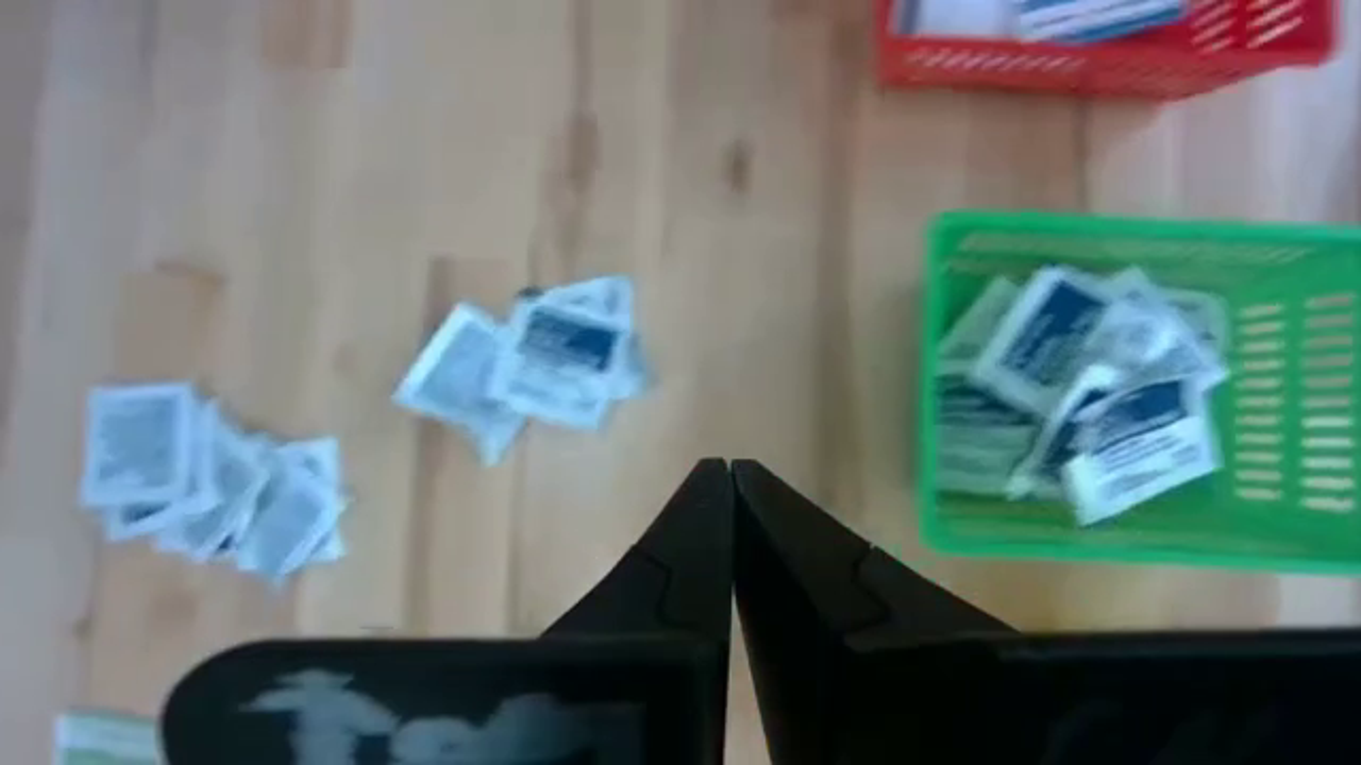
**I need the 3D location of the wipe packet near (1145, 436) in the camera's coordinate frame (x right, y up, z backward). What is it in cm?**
(16.0, -1.9, -23.5)

